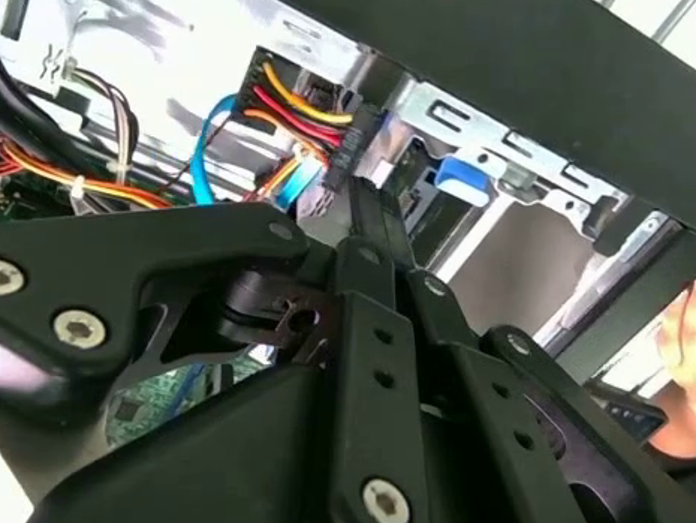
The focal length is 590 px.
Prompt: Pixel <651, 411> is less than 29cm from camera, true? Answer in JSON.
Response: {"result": false}

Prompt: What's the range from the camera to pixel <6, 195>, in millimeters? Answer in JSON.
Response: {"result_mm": 311}

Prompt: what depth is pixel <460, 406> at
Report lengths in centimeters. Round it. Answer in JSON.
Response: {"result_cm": 10}

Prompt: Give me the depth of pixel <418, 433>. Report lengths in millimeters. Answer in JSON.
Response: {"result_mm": 78}

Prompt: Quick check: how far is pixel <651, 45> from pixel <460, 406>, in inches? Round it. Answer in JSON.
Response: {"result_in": 4}

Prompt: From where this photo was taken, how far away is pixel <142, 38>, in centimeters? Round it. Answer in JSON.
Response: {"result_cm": 30}

